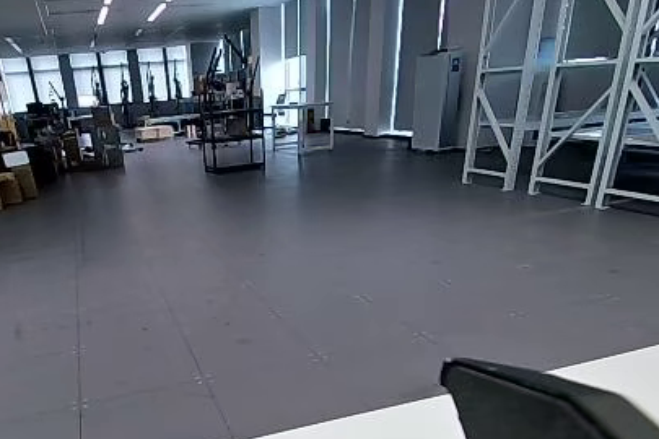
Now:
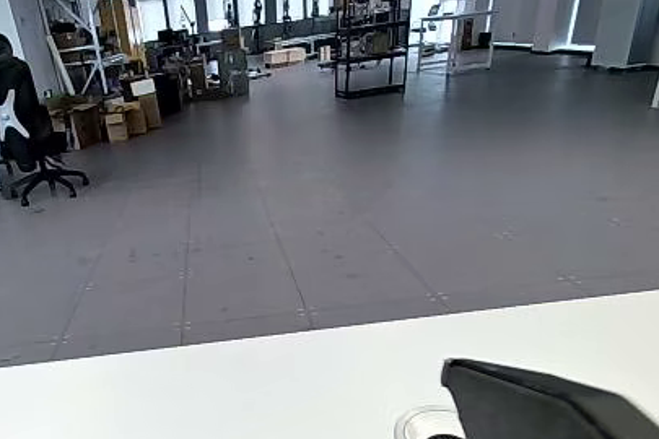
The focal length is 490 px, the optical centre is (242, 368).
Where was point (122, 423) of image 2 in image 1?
out of view
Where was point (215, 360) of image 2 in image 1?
out of view
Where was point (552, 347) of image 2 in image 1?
out of view
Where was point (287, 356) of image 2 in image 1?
out of view
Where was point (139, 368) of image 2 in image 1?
out of view
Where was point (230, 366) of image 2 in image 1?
out of view
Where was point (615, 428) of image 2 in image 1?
on the gripper
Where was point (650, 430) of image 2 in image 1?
on the gripper
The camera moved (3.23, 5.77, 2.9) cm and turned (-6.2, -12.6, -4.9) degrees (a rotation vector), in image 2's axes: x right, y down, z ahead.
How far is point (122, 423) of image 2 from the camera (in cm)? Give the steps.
Same point in image 1: out of view, so can't triangulate
Depth ≈ 38.4 cm
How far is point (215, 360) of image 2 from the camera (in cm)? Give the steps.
Same point in image 1: out of view, so can't triangulate
Depth ≈ 44.8 cm
